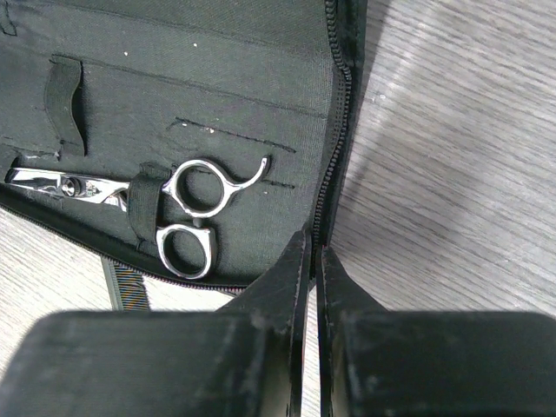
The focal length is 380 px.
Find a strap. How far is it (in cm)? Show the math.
Pixel: (63, 82)
Edge pixels: (61, 56), (66, 154)
Size in pixels = √((66 - 61)² + (154 - 56)²) = 98 px
Real size ≈ 4.4 cm
Distance = focal length · real size / size in pixels = 380 · 4.4 / 98 = 17.1 cm
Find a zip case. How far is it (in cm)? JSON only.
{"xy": [124, 89], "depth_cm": 16.0}
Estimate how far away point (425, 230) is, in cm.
14.0
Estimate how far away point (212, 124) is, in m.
0.152
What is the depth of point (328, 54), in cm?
13.1
